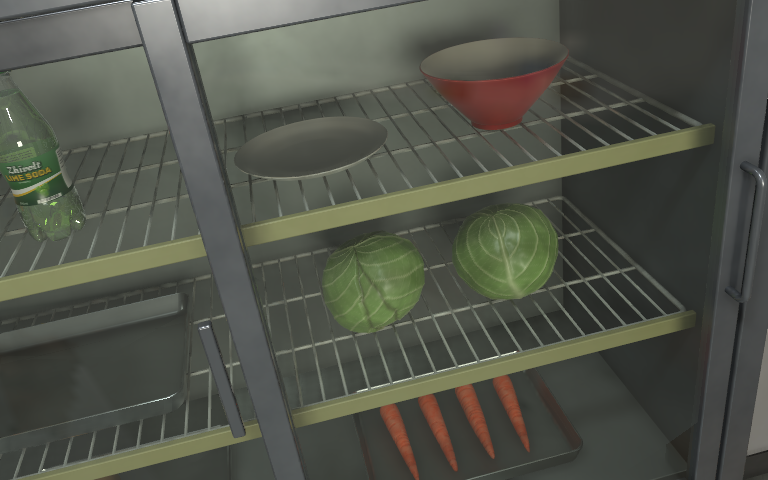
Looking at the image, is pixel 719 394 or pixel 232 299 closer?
pixel 232 299

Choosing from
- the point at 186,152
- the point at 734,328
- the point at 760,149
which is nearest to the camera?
the point at 186,152

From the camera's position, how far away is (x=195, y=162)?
61.6 cm

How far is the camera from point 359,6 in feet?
1.92

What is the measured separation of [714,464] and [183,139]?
0.83 meters

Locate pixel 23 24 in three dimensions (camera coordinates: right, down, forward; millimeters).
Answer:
(-294, -176, 565)

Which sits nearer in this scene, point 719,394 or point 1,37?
point 1,37

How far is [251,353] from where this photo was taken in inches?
28.39

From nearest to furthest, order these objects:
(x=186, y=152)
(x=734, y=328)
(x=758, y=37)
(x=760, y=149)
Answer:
(x=186, y=152)
(x=758, y=37)
(x=760, y=149)
(x=734, y=328)

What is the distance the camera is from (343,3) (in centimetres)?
58.1

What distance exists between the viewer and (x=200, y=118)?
23.59 inches

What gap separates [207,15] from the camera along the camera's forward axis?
56.3 cm

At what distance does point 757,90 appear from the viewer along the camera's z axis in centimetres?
70.3

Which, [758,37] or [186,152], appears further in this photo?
[758,37]

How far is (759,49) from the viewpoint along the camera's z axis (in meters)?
0.68

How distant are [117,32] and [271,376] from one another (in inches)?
14.63

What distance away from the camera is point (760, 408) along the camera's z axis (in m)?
1.88

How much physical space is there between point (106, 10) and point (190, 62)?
8.0 centimetres

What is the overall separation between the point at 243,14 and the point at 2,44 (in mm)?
199

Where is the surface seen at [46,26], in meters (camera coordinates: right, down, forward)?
(-0.277, -0.175, 0.569)

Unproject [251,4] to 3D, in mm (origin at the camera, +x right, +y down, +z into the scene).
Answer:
(-108, -193, 567)

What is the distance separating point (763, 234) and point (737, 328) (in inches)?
5.31
